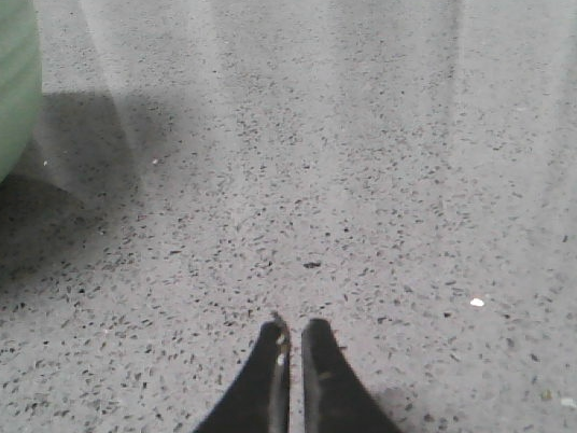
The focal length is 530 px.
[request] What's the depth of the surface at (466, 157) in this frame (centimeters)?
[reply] 23.3 centimeters
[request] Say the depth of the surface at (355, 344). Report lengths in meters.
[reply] 0.161 meters
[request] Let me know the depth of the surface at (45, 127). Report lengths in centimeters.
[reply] 30.7 centimeters
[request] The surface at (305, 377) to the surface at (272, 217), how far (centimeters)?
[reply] 13.1 centimeters
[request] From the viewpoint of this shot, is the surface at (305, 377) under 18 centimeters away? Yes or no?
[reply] yes
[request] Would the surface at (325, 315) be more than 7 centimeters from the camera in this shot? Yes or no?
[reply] yes
